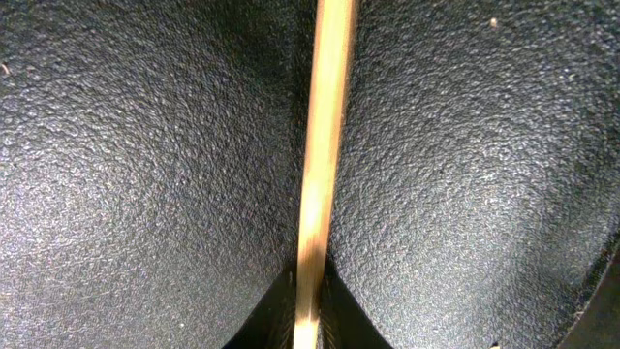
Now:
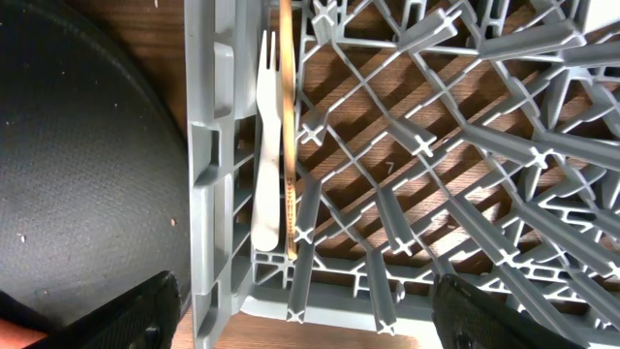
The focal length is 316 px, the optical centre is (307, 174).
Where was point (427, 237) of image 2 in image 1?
out of view
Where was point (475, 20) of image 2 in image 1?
out of view
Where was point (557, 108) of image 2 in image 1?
out of view
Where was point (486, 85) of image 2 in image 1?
out of view
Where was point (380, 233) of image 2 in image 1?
out of view
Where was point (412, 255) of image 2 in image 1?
out of view
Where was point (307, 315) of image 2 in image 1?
out of view
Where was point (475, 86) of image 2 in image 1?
out of view
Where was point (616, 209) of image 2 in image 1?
out of view
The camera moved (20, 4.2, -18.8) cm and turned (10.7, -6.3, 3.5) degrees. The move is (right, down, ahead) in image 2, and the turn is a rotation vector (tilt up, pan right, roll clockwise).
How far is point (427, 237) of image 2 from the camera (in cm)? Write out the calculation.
In image 1: out of view, so can't triangulate
Depth ≈ 26.7 cm
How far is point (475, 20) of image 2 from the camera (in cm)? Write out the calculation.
In image 1: out of view, so can't triangulate
Depth ≈ 19.8 cm
